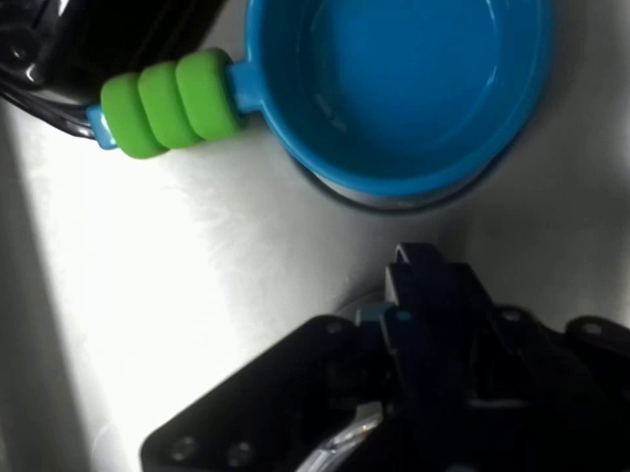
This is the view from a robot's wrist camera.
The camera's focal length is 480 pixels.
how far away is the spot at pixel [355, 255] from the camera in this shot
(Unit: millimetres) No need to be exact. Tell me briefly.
Somewhere near 239 mm.

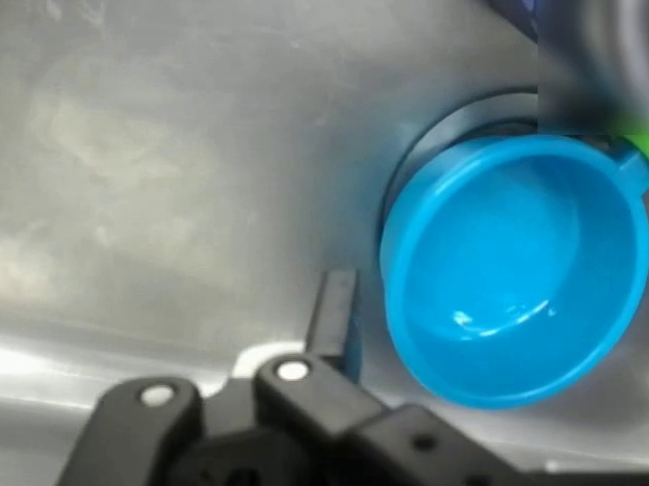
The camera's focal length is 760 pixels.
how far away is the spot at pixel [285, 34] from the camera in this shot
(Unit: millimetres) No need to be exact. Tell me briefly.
Somewhere near 273 mm.

